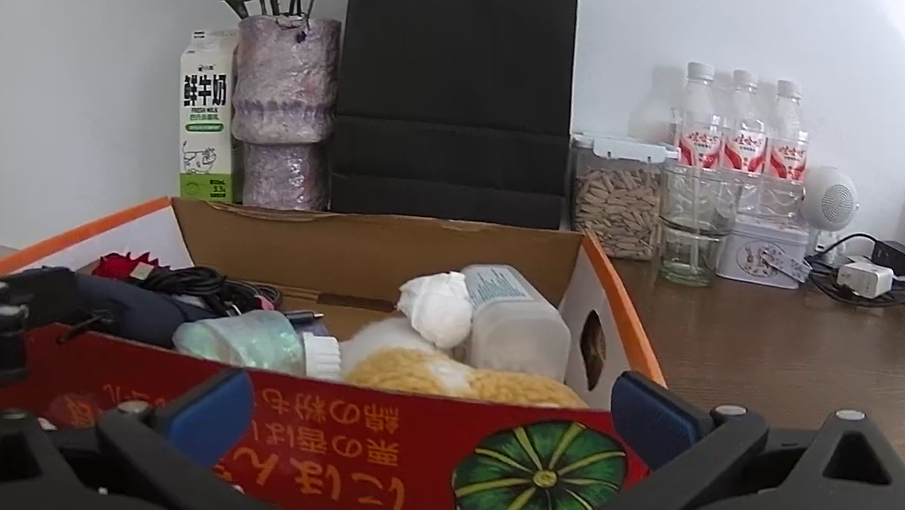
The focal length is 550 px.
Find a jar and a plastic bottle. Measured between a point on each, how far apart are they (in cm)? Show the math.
Jar: at (616, 171), depth ≈ 54.6 cm
Plastic bottle: at (517, 331), depth ≈ 24.4 cm
Offset across the image ≈ 19.0 cm
Depth offset = 54.6 − 24.4 = 30.2 cm
Total distance = √(offset across the image² + depth offset²) = √(19.0² + 30.2²) = 35.7 cm
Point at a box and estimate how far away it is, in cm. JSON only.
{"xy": [331, 453], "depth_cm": 17.8}
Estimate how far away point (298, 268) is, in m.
0.411
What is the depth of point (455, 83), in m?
0.559
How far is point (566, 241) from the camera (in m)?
0.375
